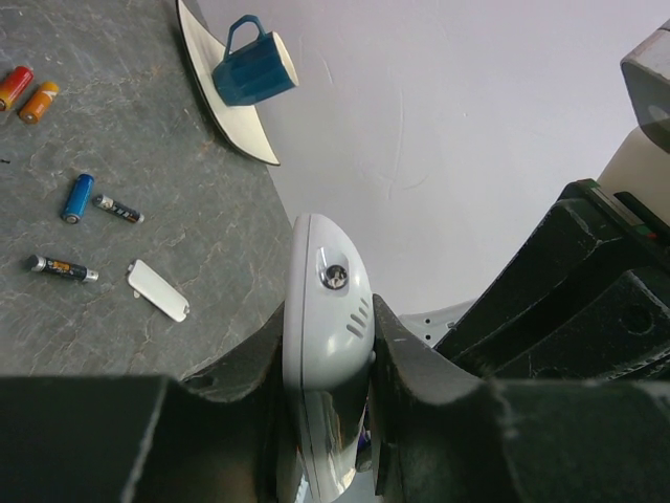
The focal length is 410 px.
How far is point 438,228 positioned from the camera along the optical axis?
0.786 m

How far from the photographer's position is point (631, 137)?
0.134 m

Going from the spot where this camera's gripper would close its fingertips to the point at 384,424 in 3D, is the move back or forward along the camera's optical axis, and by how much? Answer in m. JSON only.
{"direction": "back", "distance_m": 0.064}

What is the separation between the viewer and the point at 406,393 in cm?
6.4

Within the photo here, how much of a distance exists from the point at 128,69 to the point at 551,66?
65.3 centimetres

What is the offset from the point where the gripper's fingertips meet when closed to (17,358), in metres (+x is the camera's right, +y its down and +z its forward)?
(-0.169, 0.037, 0.065)

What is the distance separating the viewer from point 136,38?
17.89 inches

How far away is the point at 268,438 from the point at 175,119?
0.481 meters

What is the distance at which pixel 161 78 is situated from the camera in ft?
1.570

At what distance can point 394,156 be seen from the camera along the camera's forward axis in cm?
76.1

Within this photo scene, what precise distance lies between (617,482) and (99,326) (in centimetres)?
30.6

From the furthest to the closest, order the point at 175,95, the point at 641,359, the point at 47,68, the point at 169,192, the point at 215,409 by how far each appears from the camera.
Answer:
the point at 175,95 > the point at 169,192 > the point at 47,68 > the point at 641,359 > the point at 215,409

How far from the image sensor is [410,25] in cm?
70.2

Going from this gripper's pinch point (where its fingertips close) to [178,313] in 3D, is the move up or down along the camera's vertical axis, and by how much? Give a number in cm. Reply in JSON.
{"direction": "down", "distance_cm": 3.3}

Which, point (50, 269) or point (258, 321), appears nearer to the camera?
point (50, 269)

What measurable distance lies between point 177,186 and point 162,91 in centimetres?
12.6

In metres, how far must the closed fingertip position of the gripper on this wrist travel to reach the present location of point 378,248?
0.660

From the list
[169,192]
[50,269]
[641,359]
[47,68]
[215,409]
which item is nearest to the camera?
[215,409]

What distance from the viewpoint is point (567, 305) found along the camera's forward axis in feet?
0.455

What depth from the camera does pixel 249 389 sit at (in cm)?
6.8

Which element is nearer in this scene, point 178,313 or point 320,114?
point 178,313

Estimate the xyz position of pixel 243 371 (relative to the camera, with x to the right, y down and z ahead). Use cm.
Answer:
(-2.0, 2.4, 8.2)

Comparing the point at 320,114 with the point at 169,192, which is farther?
the point at 320,114

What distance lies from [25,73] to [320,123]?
52.7 centimetres

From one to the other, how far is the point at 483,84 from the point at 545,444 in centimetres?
78.6

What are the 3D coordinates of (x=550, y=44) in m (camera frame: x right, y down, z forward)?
(0.352, -0.351, 0.686)

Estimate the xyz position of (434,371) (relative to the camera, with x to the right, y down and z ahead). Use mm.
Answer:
(19, 24, 82)
